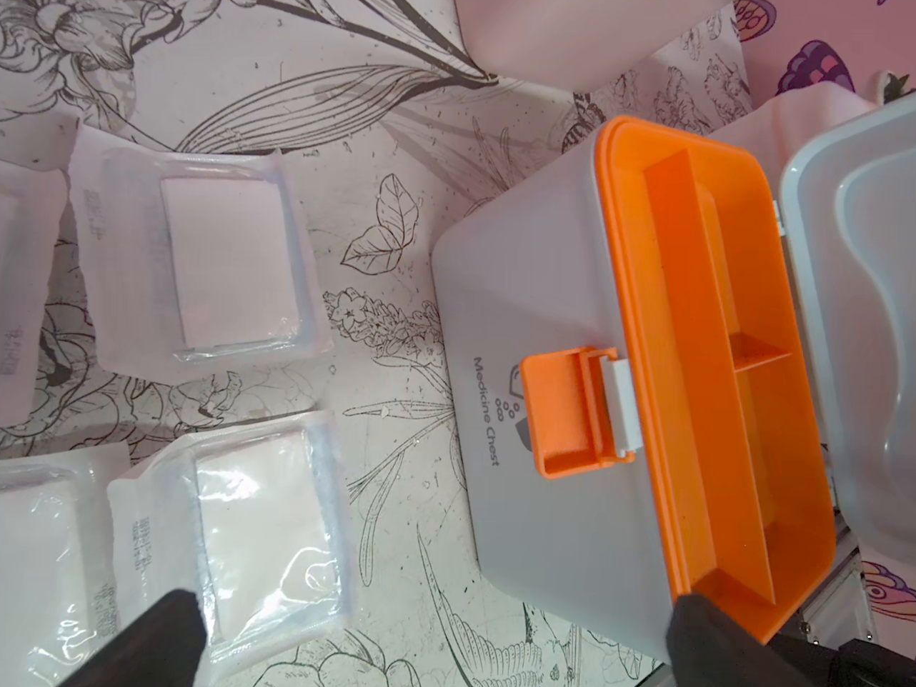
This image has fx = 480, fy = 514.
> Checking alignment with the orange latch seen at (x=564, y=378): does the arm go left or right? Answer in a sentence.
The side of the gripper that the orange latch seen at (x=564, y=378) is on is the right.
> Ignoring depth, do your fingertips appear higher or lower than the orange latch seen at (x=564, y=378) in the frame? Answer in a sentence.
In the frame, the fingertips appear lower than the orange latch seen at (x=564, y=378).
